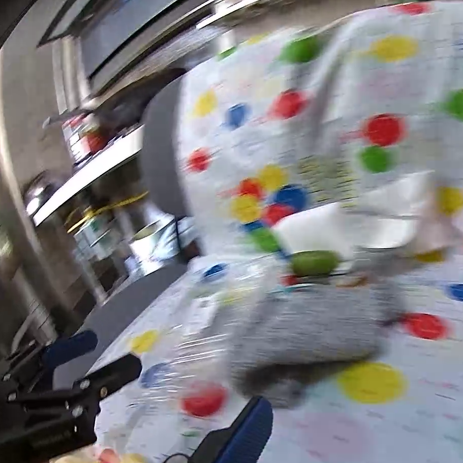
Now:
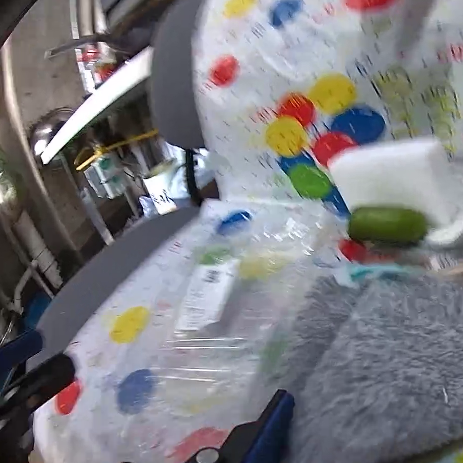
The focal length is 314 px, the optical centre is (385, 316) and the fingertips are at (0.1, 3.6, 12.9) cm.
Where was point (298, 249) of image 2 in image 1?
[258, 284]
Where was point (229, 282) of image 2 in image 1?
[216, 305]
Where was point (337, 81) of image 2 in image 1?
[276, 167]
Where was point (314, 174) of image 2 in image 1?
[265, 234]
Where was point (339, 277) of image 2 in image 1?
[278, 295]
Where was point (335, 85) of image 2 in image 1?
[275, 170]
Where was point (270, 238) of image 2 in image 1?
[240, 279]
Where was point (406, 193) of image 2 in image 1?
[322, 240]
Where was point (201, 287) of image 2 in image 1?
[197, 310]
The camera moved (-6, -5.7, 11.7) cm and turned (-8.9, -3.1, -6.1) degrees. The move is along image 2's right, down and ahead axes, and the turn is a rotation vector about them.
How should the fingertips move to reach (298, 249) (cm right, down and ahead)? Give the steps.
In image 1: (258, 284)
Lens distortion: too large to triangulate
Depth: about 24.8 cm
Right of the camera: about -7.1 cm
Down from the camera: about -5.5 cm
From the fingertips = (right, down, depth) - fingertips = (-7.1, -5.5, 24.8) - (0.1, 3.6, 12.9) = (-7.2, -9.1, 11.9) cm
Would closing now pinch that exact spot? no
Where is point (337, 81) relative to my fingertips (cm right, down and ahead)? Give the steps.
In image 1: (276, 167)
Lens distortion: too large to triangulate
Depth: about 21.4 cm
Right of the camera: about -4.1 cm
Down from the camera: about -20.4 cm
From the fingertips = (right, down, depth) - fingertips = (-4.1, -20.4, 21.4) - (0.1, 3.6, 12.9) = (-4.2, -24.0, 8.5) cm
Would closing now pinch that exact spot? no
